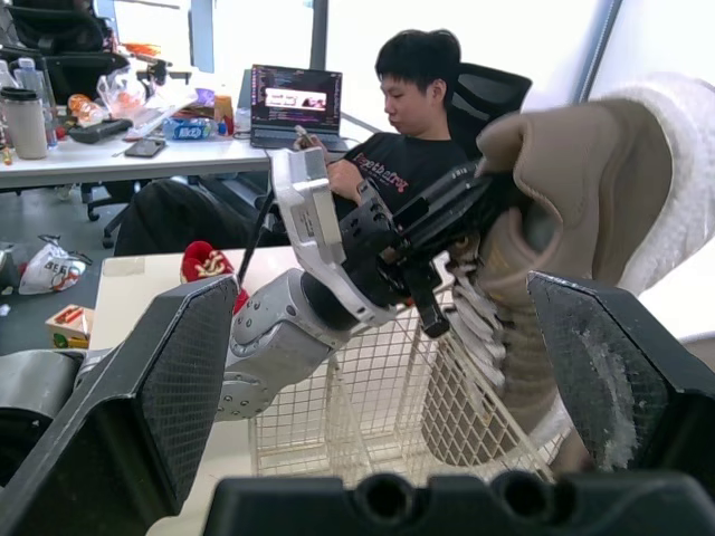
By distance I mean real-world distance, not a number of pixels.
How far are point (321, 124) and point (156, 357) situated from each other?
1.547m

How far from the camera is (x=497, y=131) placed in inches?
7.58

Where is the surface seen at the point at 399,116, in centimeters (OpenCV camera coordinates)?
(10.1, -35.8, 103.6)

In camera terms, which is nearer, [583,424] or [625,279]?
[583,424]

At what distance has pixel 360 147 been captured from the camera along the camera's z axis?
1.148m

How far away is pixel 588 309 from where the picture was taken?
0.078 m

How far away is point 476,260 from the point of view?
0.226 metres

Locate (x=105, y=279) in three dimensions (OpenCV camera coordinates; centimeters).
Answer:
(-37.6, 1.8, 65.1)

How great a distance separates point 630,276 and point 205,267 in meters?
0.520

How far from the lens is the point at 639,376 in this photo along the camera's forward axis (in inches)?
2.54

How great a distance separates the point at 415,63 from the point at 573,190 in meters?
0.904

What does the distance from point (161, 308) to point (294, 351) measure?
0.181 m

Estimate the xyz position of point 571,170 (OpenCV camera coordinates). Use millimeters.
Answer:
(86, -39, 173)

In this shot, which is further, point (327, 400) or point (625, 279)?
point (327, 400)

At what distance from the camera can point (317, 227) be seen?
207 mm

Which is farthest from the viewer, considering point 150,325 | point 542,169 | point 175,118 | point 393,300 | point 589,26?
point 175,118

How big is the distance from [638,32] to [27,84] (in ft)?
4.608

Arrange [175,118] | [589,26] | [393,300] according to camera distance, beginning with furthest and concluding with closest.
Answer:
1. [175,118]
2. [589,26]
3. [393,300]

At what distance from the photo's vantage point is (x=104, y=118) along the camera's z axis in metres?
1.315

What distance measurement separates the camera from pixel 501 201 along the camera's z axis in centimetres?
21.1

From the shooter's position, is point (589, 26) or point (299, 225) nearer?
point (299, 225)

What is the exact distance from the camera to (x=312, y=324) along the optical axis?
0.246 m

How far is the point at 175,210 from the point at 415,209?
0.895 m
